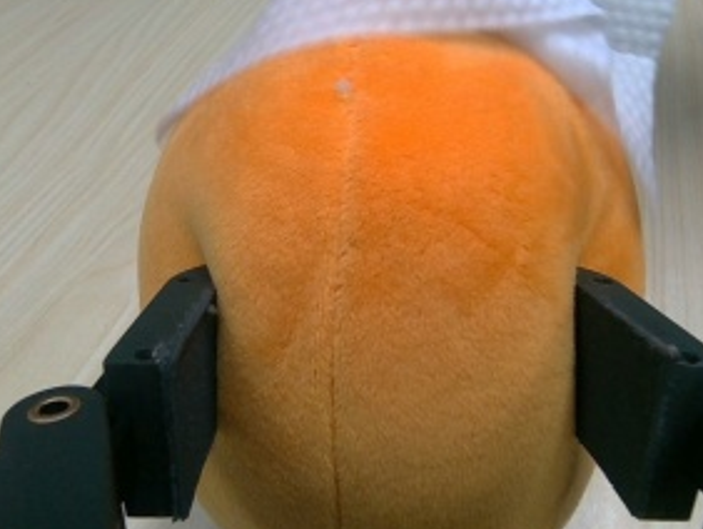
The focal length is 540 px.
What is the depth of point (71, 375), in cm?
18.0
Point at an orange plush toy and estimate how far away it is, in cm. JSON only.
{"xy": [385, 303], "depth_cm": 7.3}
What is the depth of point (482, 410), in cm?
7.2
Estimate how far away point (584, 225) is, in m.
0.09
